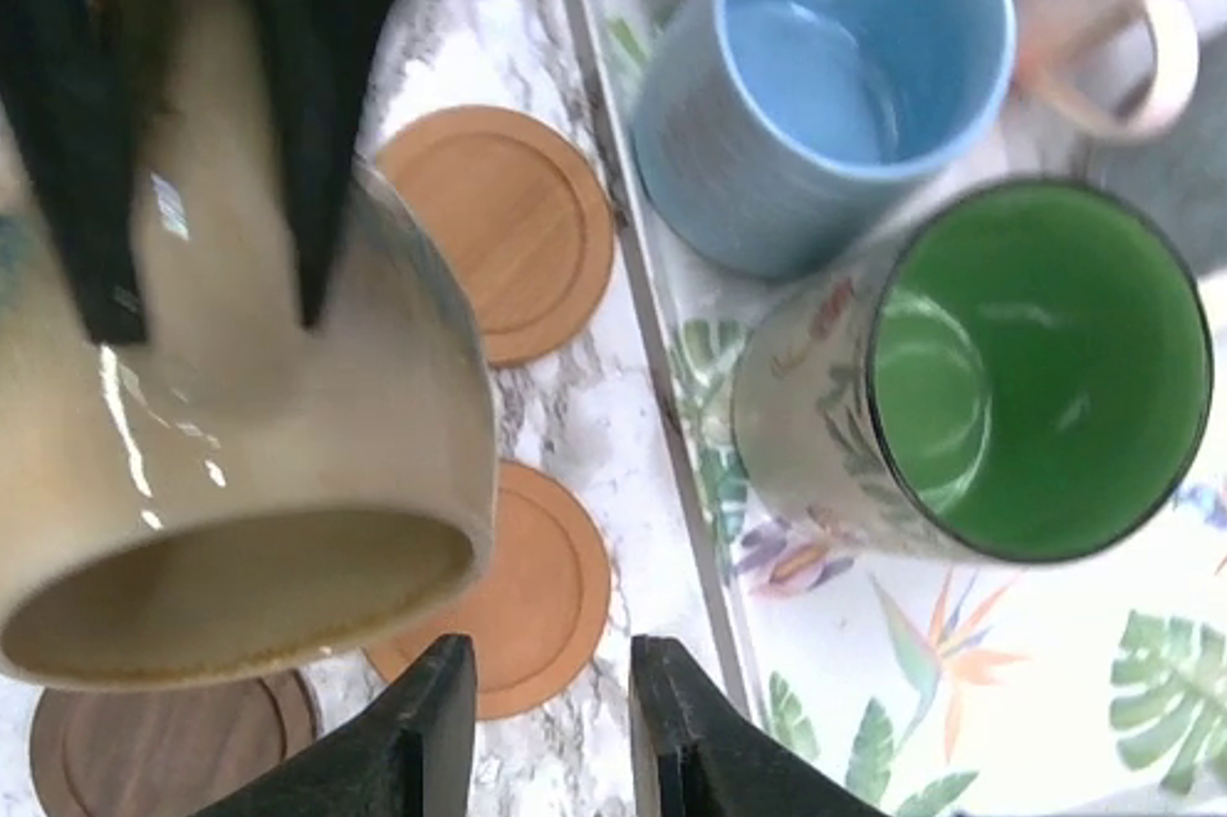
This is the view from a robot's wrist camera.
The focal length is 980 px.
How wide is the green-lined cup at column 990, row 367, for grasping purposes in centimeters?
9.7
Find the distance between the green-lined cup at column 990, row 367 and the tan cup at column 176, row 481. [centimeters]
30.3
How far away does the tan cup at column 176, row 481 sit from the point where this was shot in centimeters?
12.9
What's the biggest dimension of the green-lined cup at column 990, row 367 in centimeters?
14.0
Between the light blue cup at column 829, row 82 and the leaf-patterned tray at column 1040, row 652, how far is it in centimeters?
22.8
